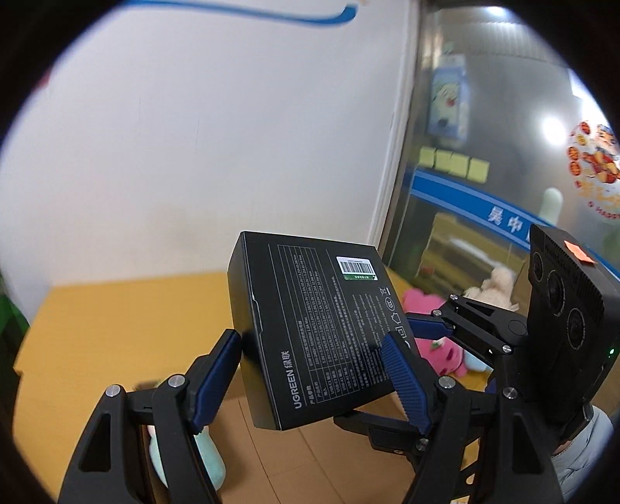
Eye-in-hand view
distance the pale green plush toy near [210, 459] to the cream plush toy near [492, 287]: 0.777 metres
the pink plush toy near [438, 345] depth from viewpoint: 0.444 metres
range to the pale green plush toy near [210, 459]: 0.208 metres
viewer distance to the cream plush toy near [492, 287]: 0.559 metres
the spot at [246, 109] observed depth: 0.548 metres
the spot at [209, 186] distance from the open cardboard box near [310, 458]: 0.698 metres
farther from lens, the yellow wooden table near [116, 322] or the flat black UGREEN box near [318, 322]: the yellow wooden table
